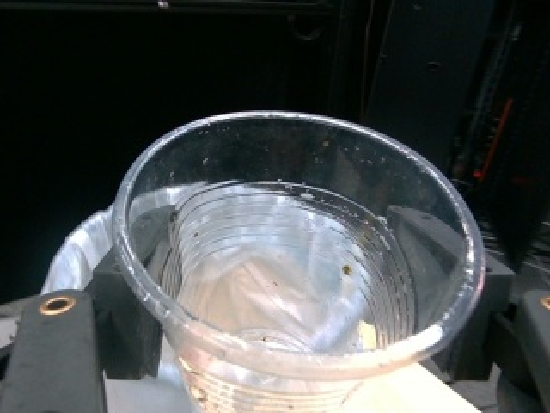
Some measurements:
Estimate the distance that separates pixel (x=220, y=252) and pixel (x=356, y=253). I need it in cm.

Approximately 4.7 centimeters.

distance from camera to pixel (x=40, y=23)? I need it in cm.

Approximately 96.1 centimeters.

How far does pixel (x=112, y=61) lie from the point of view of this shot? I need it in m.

Approximately 1.103 meters.

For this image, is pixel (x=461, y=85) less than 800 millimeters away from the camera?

No.

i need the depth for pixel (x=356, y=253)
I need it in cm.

Approximately 12.3 centimeters.

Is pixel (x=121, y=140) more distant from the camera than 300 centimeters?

No.

